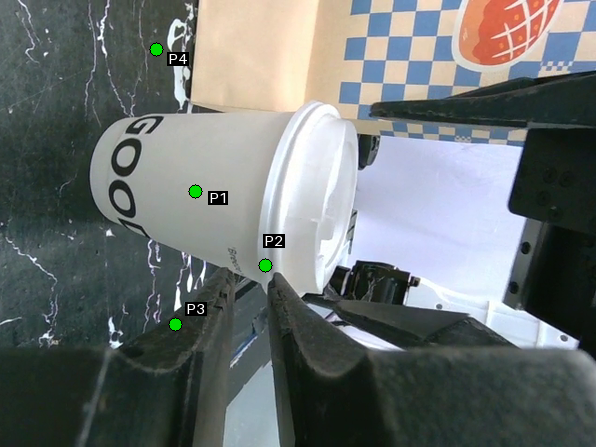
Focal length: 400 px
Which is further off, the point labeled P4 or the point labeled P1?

The point labeled P4.

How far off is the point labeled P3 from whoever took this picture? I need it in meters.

Roughly 0.087 m.

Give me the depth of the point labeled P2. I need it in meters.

Roughly 0.148 m.

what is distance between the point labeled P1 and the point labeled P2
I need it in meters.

Roughly 0.041 m.

